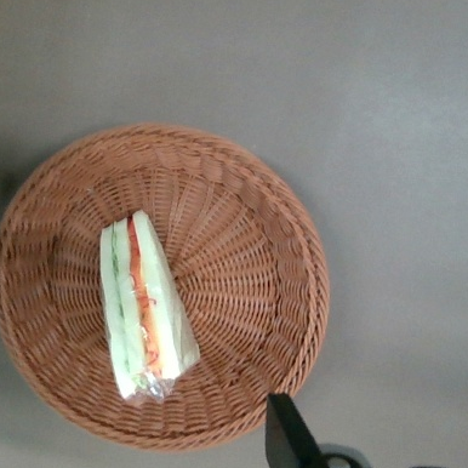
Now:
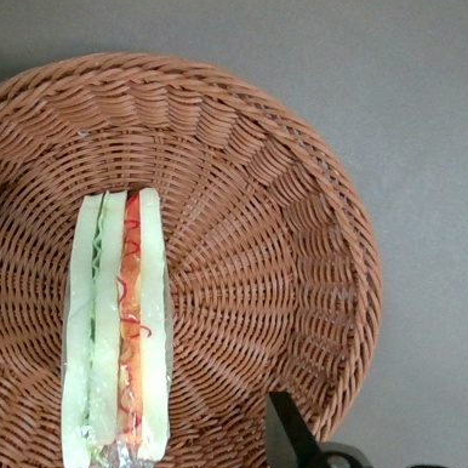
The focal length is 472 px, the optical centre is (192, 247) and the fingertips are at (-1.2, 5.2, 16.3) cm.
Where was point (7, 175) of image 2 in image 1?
[54, 231]
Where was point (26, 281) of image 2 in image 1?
[86, 298]
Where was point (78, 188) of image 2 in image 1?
[98, 225]
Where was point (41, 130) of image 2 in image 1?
[63, 196]
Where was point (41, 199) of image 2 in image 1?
[79, 239]
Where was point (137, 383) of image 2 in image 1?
[152, 334]
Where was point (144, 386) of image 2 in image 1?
[157, 334]
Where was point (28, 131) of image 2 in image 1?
[55, 199]
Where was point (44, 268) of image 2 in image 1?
[94, 285]
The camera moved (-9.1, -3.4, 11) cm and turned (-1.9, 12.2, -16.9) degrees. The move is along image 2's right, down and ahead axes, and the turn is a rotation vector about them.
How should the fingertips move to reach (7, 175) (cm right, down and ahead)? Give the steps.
In image 1: (54, 231)
Lens distortion: small
Without the rotation = (54, 231) rotated by (1.9, -12.2, 16.9) degrees = (-49, 155)
Shift in x = -49 - 7 = -56 px
Pixels from centre = -49 - 192 = -241 px
Depth = (focal length * move right - pixels from centre * move ahead) / shift = (472 * (-9.1) - (-241) * 11) / (-56) = (-4295.2 - (-2651)) / (-56) = -1644.2 / (-56) = 29.4 cm
Right of the camera = (x - centre x) * depth / focal length = (7 - 192) * 29.4 / 472 = -11.5 cm
Down from the camera = (y - centre y) * depth / focal length = (175 - 247) * 29.4 / 472 = -4.5 cm
Offset = (right, down, depth) - fingertips = (-11.5, -4.5, 29.4) - (-1.2, 5.2, 16.3) = (-10.3, -9.7, 13.1) cm
Between the fingers? no
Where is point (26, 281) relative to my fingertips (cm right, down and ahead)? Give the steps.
In image 1: (86, 298)
Lens distortion: small
Without the rotation = (86, 298) rotated by (1.9, -12.2, 16.9) degrees = (-34, 235)
Shift in x = -34 - 26 = -60 px
Pixels from centre = -34 - 192 = -226 px
Depth = (focal length * move right - pixels from centre * move ahead) / shift = (472 * (-9.1) - (-226) * 11) / (-60) = (-4295.2 - (-2486)) / (-60) = -1809.2 / (-60) = 30.2 cm
Right of the camera = (x - centre x) * depth / focal length = (26 - 192) * 30.2 / 472 = -10.6 cm
Down from the camera = (y - centre y) * depth / focal length = (281 - 247) * 30.2 / 472 = 2.2 cm
Offset = (right, down, depth) - fingertips = (-10.6, 2.2, 30.2) - (-1.2, 5.2, 16.3) = (-9.4, -3.0, 13.9) cm
Between the fingers? no
